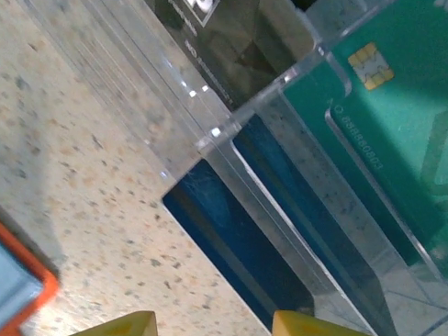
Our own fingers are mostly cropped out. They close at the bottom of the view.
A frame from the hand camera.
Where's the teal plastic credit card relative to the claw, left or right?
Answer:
Easy: right.
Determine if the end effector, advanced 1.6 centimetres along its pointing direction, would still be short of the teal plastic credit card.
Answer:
Yes
